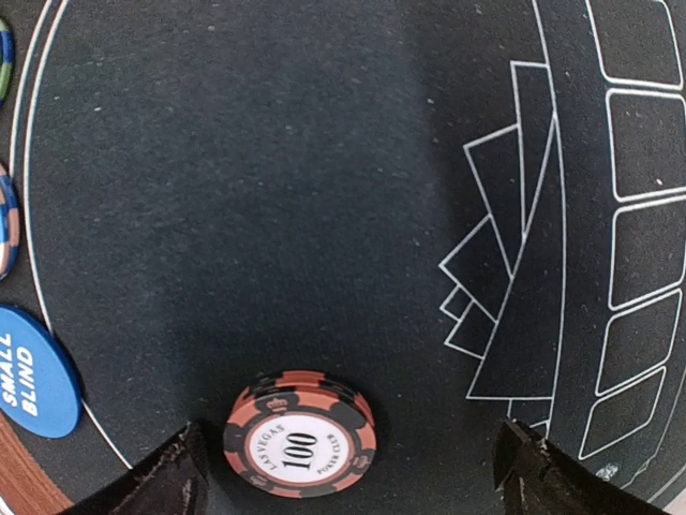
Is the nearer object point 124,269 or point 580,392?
point 124,269

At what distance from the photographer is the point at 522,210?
8.4 cm

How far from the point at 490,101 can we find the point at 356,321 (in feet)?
0.20

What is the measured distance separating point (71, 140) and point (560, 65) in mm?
126

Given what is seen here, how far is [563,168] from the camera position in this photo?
8.3 centimetres

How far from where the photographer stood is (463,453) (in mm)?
102

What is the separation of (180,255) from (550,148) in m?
0.10

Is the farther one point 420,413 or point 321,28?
point 420,413

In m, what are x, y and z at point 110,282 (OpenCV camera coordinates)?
(-0.060, 0.007, 0.078)

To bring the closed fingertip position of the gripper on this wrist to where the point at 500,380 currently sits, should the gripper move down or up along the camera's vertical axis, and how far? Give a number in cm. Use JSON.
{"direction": "up", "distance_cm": 1.8}

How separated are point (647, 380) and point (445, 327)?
105mm

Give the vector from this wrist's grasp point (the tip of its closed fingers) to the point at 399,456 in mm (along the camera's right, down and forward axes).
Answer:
(14, 8, 7)

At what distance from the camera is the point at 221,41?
2.67 inches

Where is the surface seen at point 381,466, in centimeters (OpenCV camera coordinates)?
(1.0, 6.6, 10.0)

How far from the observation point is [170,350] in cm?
8.4

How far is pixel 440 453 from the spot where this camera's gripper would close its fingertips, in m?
0.03

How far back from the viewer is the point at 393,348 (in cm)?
9.0

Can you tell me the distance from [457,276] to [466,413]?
4.5 centimetres

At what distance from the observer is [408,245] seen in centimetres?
8.3

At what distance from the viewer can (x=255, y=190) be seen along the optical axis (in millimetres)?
77

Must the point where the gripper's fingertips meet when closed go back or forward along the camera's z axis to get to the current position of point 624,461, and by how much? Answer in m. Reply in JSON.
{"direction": "forward", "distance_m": 0.029}

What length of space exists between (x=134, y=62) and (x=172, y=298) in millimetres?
57

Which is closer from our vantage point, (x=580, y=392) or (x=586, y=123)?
(x=586, y=123)

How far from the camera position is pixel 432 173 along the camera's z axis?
80 millimetres

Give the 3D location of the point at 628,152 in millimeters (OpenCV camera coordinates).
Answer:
(84, -30, 83)
